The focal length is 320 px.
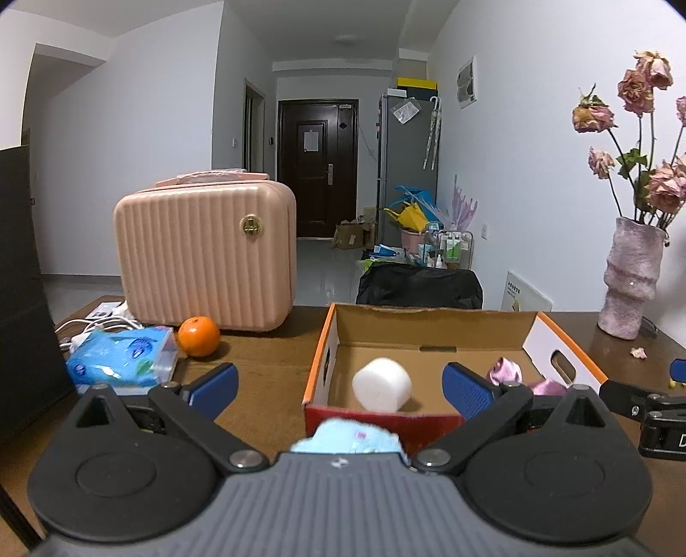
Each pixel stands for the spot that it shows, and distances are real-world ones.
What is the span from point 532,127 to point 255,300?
139.4cm

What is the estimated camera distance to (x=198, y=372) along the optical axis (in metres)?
0.394

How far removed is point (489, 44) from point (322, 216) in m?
3.605

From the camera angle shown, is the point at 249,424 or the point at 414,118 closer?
the point at 249,424

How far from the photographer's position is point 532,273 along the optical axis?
1230 mm

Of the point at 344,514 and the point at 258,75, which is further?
the point at 258,75

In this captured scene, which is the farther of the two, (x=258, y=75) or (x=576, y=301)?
(x=258, y=75)

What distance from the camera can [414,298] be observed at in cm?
125.9

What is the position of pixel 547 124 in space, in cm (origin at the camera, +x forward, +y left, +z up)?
(100.0, -85.2, 67.1)

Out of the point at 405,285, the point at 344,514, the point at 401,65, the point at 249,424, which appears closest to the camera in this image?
the point at 344,514

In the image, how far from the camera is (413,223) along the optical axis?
2.553 m

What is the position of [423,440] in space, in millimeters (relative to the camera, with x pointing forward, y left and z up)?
(250, -72, -134)

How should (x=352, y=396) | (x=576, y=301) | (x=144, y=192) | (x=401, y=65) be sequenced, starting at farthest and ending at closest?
1. (x=401, y=65)
2. (x=576, y=301)
3. (x=144, y=192)
4. (x=352, y=396)

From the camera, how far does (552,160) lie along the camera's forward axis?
1.011 m

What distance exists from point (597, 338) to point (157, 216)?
0.815 meters

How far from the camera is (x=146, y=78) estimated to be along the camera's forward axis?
2064mm

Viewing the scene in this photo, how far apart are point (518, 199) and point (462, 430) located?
158.7cm

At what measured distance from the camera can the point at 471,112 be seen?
184.1 centimetres

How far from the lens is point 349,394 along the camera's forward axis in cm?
37.3

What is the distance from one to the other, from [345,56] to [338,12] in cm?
133.5

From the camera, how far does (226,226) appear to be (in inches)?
16.97

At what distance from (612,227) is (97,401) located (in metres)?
1.126

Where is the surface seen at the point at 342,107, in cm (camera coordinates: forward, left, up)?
(415.5, -1.2, 261.4)
